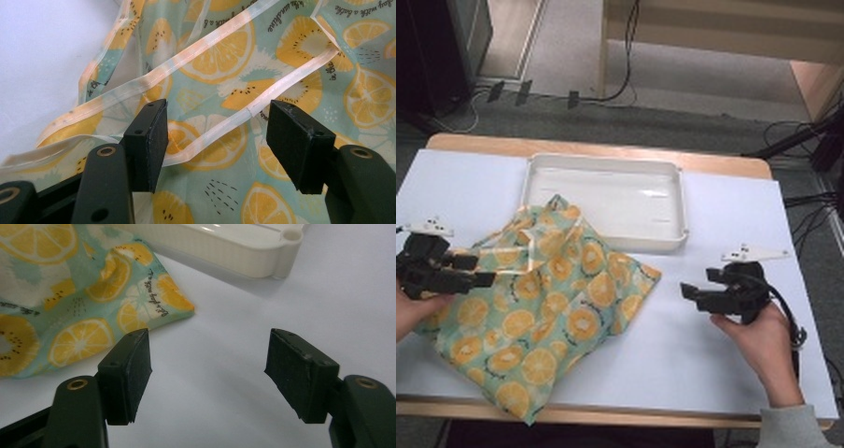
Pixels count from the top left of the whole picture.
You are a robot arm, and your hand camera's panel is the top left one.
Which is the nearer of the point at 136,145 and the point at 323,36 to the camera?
the point at 136,145

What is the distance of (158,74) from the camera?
0.123m

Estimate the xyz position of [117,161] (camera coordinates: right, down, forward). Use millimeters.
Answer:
(-25, 16, 63)

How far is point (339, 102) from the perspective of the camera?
16.3 cm

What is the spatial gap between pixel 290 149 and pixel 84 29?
0.632 ft

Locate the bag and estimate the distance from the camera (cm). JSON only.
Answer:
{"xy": [210, 51], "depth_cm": 14.0}

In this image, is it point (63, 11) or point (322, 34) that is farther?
point (63, 11)

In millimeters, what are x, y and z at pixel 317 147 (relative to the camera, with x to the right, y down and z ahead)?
(42, 12, 69)

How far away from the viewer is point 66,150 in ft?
0.335

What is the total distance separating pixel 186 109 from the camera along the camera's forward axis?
13.0cm

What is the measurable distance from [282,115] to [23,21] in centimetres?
21.6

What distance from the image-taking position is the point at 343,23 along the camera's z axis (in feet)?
0.552

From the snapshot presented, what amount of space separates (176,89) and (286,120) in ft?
0.230

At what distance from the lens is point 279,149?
3.52 inches

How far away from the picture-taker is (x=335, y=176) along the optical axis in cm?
6.5

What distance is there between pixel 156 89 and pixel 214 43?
0.174 feet

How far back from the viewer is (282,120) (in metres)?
0.087

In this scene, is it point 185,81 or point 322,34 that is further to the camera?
point 322,34
